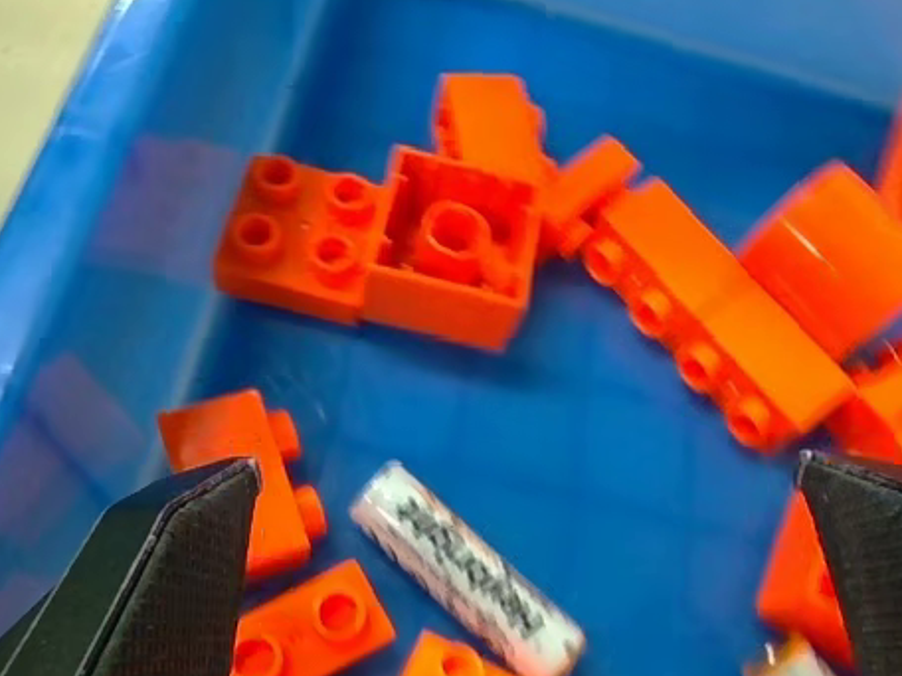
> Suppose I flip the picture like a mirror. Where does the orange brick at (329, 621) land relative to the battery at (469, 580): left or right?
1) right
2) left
1
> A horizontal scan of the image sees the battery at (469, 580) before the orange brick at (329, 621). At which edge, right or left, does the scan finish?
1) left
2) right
1
